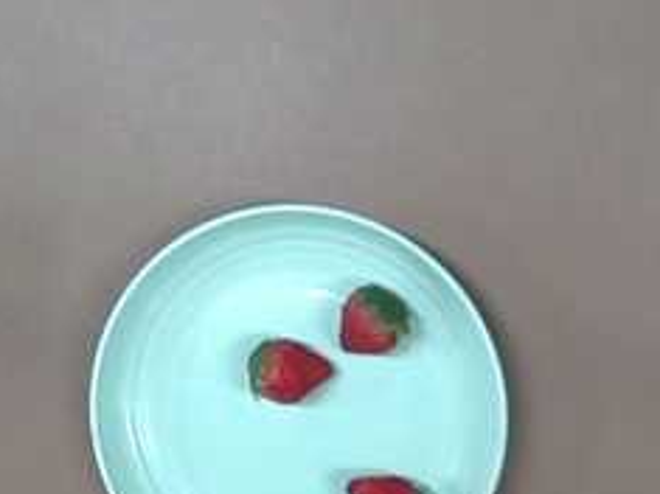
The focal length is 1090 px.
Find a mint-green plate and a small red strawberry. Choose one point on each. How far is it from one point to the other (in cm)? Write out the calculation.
Mint-green plate: at (223, 478), depth ≈ 54.2 cm
Small red strawberry: at (285, 371), depth ≈ 50.6 cm
Difference across the image ≈ 6.2 cm
Depth difference = 54.2 - 50.6 = 3.6 cm
Total distance = √(difference across the image² + depth difference²) = √(6.2² + 3.6²) = 7.2 cm
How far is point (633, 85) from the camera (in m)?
0.496
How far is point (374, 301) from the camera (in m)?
0.501
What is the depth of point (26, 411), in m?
0.556
